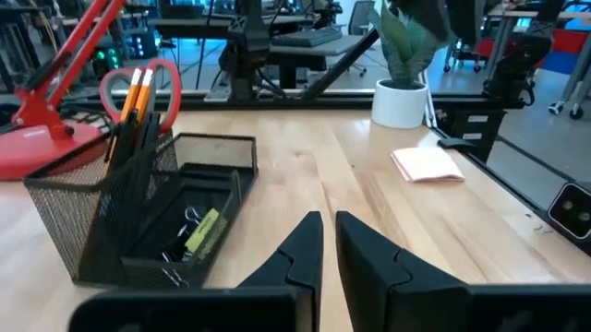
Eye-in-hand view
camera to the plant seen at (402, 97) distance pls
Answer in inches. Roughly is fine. Approximately 21 in.
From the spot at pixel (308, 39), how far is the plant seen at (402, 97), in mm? ~646 mm
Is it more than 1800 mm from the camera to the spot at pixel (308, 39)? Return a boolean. false
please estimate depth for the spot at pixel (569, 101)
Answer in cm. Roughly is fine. It's about 318 cm away.
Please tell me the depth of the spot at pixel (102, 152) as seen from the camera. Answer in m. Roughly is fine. About 0.25 m.
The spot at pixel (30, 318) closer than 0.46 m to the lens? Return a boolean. true
